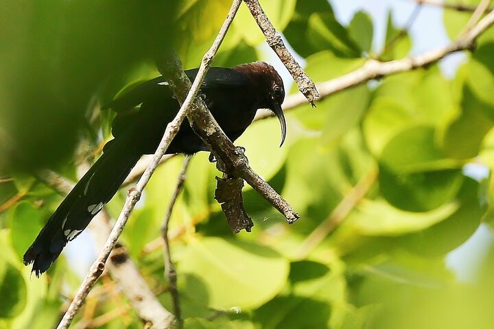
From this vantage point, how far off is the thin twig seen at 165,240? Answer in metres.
approx. 0.862 m
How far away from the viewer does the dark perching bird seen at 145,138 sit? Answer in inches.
approx. 27.4 in
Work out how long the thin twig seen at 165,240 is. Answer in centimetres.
approx. 13.0 cm
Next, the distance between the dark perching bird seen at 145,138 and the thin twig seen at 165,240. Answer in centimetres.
approx. 18.2 cm
